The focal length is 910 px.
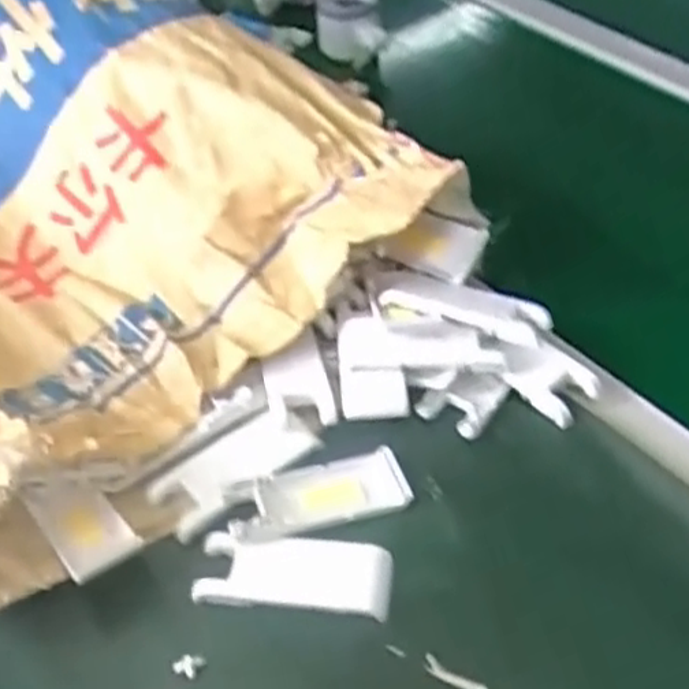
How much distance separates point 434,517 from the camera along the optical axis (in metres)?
0.523

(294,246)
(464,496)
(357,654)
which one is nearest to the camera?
(357,654)

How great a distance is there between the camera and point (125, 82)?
60.7cm

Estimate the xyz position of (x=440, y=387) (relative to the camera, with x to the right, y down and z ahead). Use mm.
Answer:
(60, 27, 566)

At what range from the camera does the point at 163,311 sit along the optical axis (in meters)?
0.613

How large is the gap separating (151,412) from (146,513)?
67 mm

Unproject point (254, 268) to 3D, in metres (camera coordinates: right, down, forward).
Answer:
(-0.060, -0.050, 0.606)

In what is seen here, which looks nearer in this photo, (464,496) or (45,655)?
(45,655)

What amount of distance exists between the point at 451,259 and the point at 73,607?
0.322 metres

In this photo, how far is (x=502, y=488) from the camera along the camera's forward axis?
0.531 metres

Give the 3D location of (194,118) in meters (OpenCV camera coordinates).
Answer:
(-0.103, -0.155, 0.627)

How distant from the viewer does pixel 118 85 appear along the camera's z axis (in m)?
0.611

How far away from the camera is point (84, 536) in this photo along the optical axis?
479 mm

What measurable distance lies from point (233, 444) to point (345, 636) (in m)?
0.142

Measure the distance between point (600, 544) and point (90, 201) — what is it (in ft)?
1.329

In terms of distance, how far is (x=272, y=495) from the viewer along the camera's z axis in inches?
20.59

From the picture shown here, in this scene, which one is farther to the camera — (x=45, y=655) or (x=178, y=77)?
(x=178, y=77)

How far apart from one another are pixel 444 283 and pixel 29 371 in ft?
0.913

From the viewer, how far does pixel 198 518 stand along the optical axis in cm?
52.0

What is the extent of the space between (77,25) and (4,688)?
46.7 centimetres

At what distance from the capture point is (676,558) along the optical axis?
48.5cm

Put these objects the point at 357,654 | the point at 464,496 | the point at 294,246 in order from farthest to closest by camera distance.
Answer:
the point at 294,246 > the point at 464,496 > the point at 357,654
